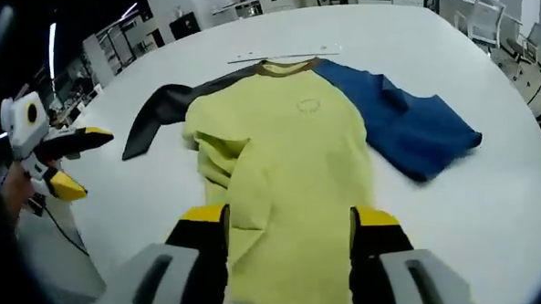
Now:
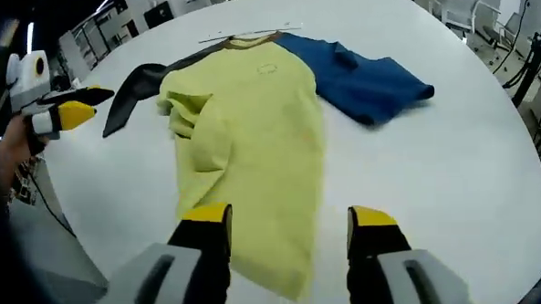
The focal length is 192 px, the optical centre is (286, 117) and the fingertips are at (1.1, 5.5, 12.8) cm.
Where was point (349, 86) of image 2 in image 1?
[402, 134]
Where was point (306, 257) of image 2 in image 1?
out of view
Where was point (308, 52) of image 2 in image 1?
[351, 86]
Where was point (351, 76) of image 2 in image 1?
[402, 120]
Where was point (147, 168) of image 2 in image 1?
[173, 210]
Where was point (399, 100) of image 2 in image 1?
[450, 151]
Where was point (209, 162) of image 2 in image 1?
[247, 220]
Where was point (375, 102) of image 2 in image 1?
[426, 153]
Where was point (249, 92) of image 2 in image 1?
[290, 134]
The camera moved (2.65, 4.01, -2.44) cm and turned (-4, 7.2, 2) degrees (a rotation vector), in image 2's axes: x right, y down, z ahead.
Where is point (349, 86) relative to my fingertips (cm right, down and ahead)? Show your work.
Same point in image 1: (402, 134)
Lens distortion: too large to triangulate
Estimated depth ≈ 23.2 cm
Right of the camera ≈ 8.1 cm
Down from the camera ≈ -4.0 cm
From the fingertips = (right, down, depth) - fingertips = (8.1, -4.0, 23.2) - (1.1, 5.5, 12.8) = (7.0, -9.5, 10.4) cm
Is that point where the fingertips would close? no
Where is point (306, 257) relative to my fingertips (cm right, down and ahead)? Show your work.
Same point in image 1: out of view, so can't triangulate
Estimated depth ≈ 11.8 cm
Right of the camera ≈ 1.6 cm
Down from the camera ≈ 10.6 cm
From the fingertips = (right, down, depth) - fingertips = (1.6, 10.6, 11.8) - (1.1, 5.5, 12.8) = (0.5, 5.1, -1.0) cm
Is that point where the fingertips would close? no
